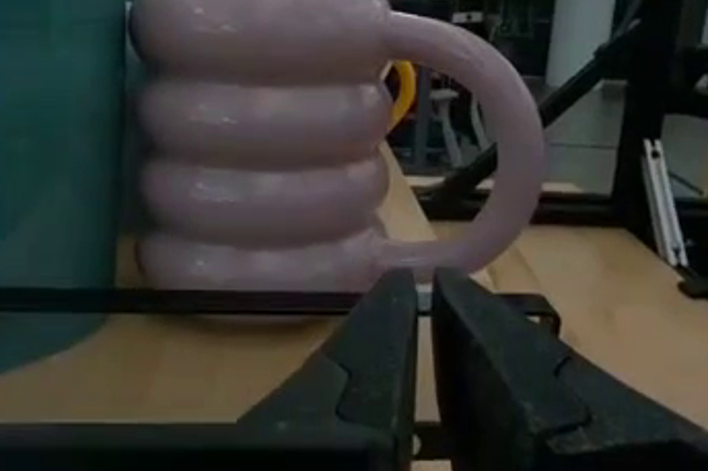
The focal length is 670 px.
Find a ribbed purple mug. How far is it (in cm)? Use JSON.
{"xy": [266, 140], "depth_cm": 19.0}
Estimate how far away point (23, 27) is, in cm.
15.9
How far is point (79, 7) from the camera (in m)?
0.170
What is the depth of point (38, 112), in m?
0.168
